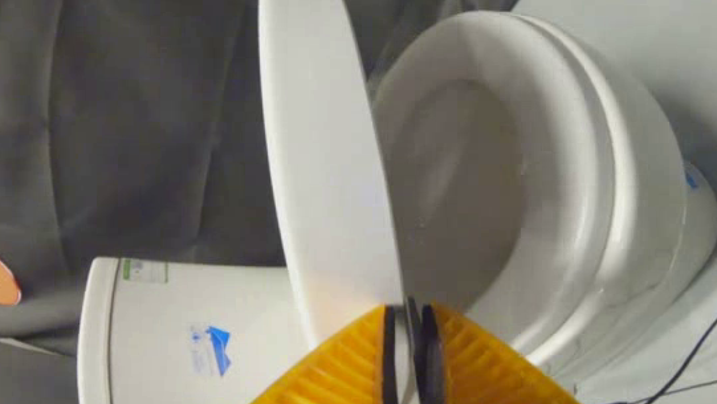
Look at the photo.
At which pixel can you see the white tank, and how far away, in millimetres?

<167, 358>, 460 millimetres

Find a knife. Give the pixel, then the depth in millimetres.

I don't see the knife anywhere in the frame.

Does the camera see point <647, 380> at a greater distance than point <159, 145>? (yes/no)

no

